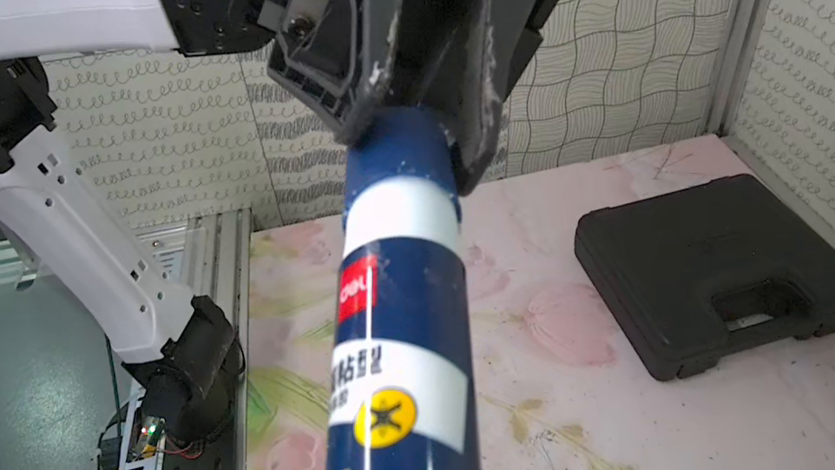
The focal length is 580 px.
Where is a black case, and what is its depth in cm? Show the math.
Pixel: (726, 271)
Endpoints: (605, 305), (822, 238)
Size in the image = sqrt((822 - 605)^2 + (305 - 238)^2) = 227 px
Physical size ≈ 24.0 cm
Depth = focal length * physical size / size in the image = 580 * 24.0 / 227 = 61.3 cm
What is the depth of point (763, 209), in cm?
66.6
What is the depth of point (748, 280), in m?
0.598
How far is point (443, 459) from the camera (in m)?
0.077
